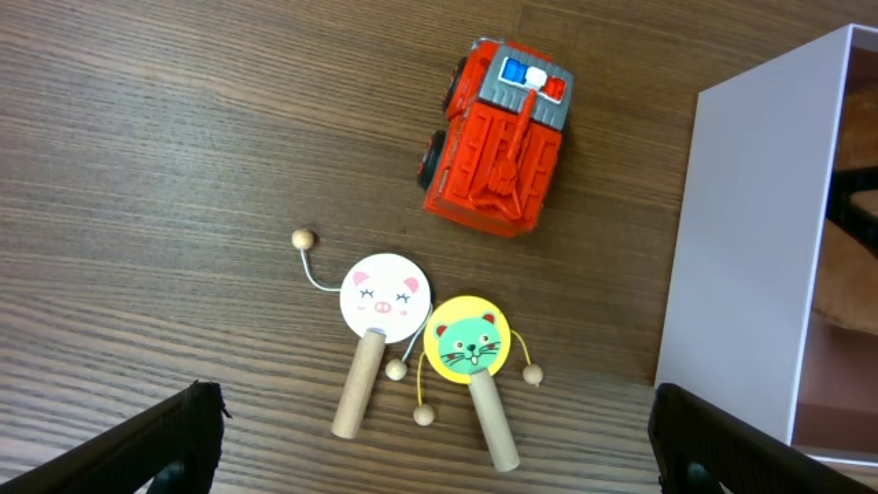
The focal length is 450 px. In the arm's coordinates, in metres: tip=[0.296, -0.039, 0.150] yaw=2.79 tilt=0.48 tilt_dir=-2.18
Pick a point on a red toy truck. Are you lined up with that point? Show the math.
Red toy truck: pixel (486, 169)
Spot straight below the gripper: (400, 311)
Offset right in the picture ≈ 0.034 m
Offset up in the picture ≈ 0.070 m
Picture right, in the arm's axes = (cos(yaw), sin(yaw)) = (cos(2.79), sin(2.79)) = (-0.939, 0.344)
Picture up, in the arm's axes = (-sin(yaw), cos(yaw)) = (-0.344, -0.939)
Move = offset right × picture right + offset up × picture up = 0.034 × (-0.939, 0.344) + 0.070 × (-0.344, -0.939) = (-0.056, -0.054) m
Goal = tip + move = (0.296, -0.039) + (-0.056, -0.054) = (0.240, -0.093) m
Length of the move = √((-0.056)² + (-0.054)²) = 0.078 m
Lined up (within 0.02 m)? 0.078 ≥ 0.02, so no
